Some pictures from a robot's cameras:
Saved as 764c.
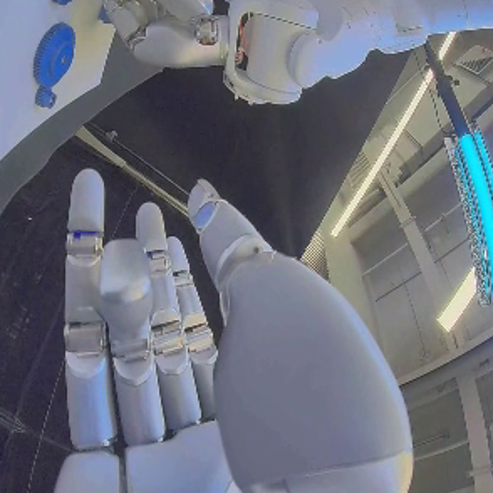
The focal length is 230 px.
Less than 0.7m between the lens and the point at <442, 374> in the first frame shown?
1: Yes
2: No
2: No
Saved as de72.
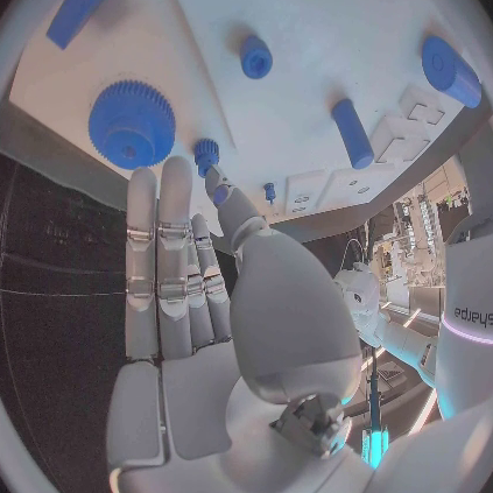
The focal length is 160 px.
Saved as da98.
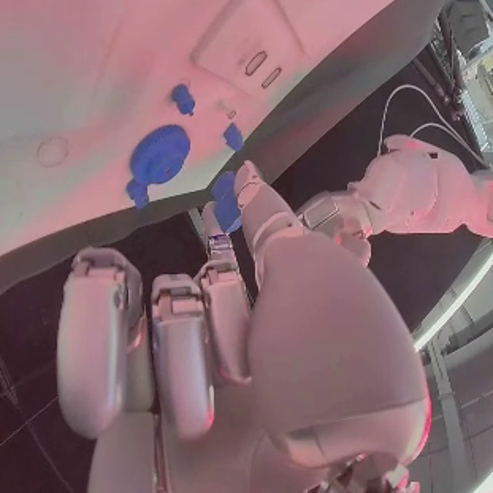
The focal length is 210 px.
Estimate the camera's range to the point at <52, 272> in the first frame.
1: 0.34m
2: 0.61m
2: 0.61m
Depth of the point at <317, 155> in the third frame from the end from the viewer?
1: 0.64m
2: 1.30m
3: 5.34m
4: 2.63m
2: 1.30m
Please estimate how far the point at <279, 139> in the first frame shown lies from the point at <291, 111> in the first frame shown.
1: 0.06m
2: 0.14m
2: 0.14m
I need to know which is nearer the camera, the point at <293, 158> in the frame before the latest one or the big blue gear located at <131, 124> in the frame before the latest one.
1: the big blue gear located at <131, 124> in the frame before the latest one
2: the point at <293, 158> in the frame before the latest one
1: the big blue gear located at <131, 124> in the frame before the latest one
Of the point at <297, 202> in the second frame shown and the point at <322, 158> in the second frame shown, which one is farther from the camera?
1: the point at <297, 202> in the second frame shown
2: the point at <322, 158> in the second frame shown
1: the point at <297, 202> in the second frame shown
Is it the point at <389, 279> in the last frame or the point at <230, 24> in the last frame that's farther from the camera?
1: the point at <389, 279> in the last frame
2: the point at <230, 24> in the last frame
1: the point at <389, 279> in the last frame
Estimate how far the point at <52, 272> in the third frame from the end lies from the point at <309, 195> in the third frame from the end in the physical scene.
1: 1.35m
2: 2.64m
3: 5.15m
1: 1.35m
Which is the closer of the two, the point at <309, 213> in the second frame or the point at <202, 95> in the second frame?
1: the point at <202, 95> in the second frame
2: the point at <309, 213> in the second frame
1: the point at <202, 95> in the second frame
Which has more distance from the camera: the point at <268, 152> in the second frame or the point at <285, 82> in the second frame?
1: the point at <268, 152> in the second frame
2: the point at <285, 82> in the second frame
1: the point at <268, 152> in the second frame
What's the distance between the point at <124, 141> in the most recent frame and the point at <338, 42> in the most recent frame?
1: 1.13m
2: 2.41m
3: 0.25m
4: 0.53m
3: 0.25m
